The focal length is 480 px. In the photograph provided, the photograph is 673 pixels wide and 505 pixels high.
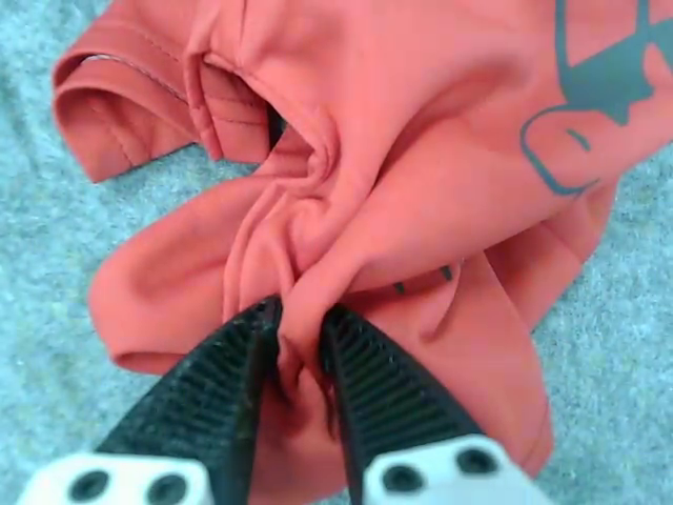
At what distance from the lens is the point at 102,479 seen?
0.075 m

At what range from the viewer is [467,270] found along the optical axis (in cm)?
13.9

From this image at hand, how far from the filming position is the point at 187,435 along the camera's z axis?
0.084 m

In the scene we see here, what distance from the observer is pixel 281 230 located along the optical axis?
0.411 feet

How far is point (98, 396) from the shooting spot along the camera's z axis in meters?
0.135

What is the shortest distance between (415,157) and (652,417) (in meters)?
0.133

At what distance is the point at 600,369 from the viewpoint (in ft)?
0.539

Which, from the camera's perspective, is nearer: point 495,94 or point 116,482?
point 116,482

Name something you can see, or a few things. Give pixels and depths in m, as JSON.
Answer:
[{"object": "red shirt", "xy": [421, 158], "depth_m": 0.113}]

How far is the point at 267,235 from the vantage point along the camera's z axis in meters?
0.125

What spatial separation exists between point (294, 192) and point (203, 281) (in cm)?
3.4

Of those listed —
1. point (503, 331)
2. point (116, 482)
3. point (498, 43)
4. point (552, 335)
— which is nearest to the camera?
point (116, 482)

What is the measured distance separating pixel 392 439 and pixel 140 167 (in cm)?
10.4

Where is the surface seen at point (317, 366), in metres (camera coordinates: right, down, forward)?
(-0.004, 0.031, 0.121)

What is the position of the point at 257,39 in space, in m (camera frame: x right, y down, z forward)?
(-0.018, -0.049, 0.114)

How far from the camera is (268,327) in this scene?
0.114 meters

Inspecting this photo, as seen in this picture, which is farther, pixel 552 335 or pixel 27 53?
pixel 552 335

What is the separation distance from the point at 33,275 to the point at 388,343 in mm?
101
